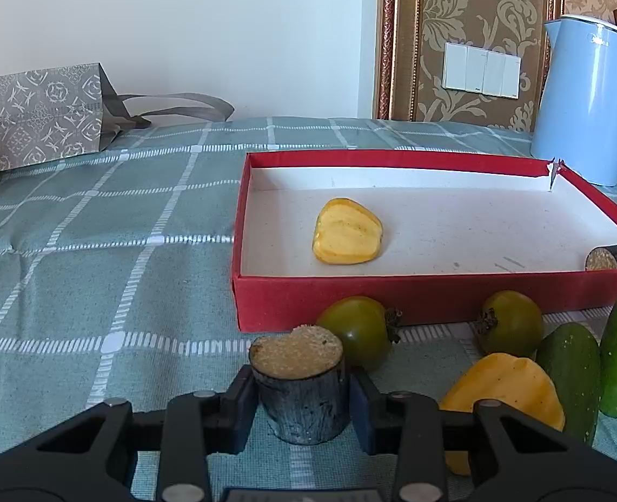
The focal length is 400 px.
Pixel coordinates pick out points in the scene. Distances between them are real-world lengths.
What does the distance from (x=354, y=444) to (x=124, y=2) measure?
32.41 inches

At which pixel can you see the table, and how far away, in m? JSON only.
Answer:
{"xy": [64, 271], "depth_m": 0.242}

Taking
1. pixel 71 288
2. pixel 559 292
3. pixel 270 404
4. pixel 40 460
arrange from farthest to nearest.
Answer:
pixel 71 288 > pixel 559 292 > pixel 270 404 > pixel 40 460

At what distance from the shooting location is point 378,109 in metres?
0.701

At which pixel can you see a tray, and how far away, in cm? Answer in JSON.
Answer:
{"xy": [453, 292], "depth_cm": 19.2}

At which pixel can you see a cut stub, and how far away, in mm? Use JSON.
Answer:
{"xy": [614, 258], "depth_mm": 212}

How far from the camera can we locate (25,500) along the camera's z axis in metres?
0.045

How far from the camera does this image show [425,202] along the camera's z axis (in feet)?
1.100

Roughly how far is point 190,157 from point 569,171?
1.357 feet

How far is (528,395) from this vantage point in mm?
119

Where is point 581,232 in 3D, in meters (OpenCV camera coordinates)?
(0.249, -0.022, 0.310)

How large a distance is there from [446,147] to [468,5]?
35.5 centimetres

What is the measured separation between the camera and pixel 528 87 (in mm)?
712

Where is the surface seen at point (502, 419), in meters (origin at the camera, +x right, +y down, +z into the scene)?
(0.046, 0.039, 0.082)

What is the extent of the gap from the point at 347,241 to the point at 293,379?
0.125 metres

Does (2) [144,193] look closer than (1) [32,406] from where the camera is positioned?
No

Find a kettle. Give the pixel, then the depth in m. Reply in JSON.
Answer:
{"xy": [588, 103], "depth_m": 0.432}

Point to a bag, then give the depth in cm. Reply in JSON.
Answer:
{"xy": [20, 116], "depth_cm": 41.1}

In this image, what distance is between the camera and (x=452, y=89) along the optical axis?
27.70 inches

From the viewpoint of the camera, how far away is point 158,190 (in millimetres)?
360

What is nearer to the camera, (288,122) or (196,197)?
(196,197)

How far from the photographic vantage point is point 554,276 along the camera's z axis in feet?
0.636
